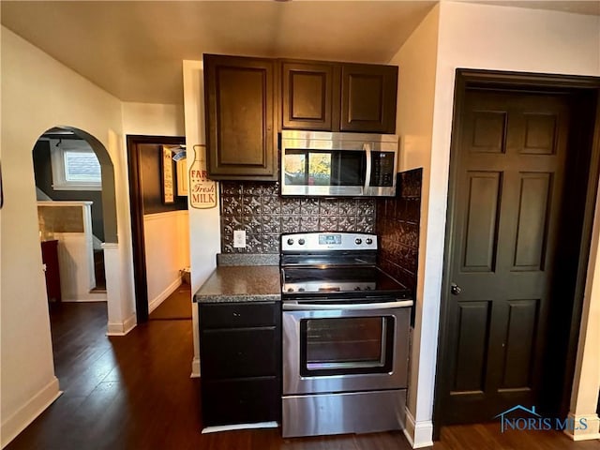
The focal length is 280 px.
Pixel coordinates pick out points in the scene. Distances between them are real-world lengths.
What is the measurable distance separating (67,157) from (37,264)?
363 cm

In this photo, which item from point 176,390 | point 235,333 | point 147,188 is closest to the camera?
point 235,333

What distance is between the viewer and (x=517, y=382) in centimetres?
184

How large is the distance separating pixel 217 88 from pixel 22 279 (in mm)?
1750

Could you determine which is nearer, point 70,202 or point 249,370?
point 249,370

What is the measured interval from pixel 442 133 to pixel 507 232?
30.6 inches

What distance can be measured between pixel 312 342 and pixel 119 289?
2.28m

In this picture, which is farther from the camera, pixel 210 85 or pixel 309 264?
pixel 309 264

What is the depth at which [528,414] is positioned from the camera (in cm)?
185

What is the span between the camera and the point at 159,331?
3049mm

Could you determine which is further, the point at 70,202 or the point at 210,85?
the point at 70,202

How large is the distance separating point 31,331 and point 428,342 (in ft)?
8.37

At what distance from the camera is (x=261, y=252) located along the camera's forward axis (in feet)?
7.43

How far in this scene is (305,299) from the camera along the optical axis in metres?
1.61

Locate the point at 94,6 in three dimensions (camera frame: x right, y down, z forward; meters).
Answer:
(-1.07, -1.14, 1.46)

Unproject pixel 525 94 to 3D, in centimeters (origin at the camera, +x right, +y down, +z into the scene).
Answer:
(133, -77, 166)

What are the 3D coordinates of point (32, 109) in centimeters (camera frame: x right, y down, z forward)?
(-178, -77, 187)

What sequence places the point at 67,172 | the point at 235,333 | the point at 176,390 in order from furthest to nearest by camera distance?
the point at 67,172
the point at 176,390
the point at 235,333

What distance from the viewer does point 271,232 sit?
7.42 ft

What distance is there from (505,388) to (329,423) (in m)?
1.19

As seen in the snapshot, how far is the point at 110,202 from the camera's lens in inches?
112

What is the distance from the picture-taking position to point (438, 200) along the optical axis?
1.54 metres

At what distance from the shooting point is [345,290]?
1.67 metres
